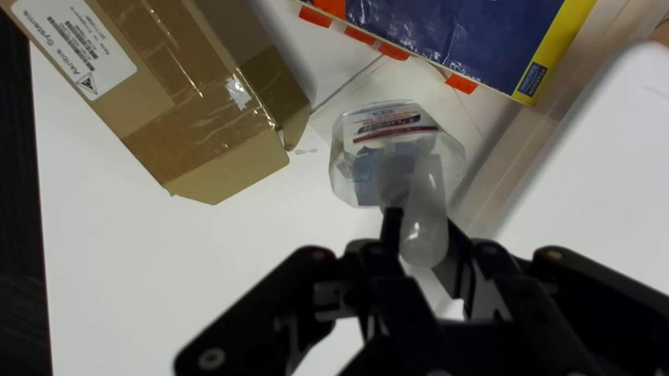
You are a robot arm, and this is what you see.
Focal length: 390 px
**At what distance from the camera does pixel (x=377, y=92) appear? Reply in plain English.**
From the lens, pixel (x=377, y=92) is about 36.1 cm away.

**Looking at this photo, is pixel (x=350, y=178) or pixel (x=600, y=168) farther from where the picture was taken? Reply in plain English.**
Of the pair pixel (x=350, y=178) and pixel (x=600, y=168), the one farther out is pixel (x=600, y=168).

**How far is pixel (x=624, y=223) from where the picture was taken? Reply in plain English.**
The depth of pixel (x=624, y=223) is 29.1 cm.

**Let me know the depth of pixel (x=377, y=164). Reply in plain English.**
The distance from the camera to pixel (x=377, y=164) is 18.0 cm.

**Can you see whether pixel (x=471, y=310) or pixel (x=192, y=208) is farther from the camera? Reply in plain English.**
Of pixel (x=471, y=310) and pixel (x=192, y=208), the one farther from the camera is pixel (x=192, y=208).

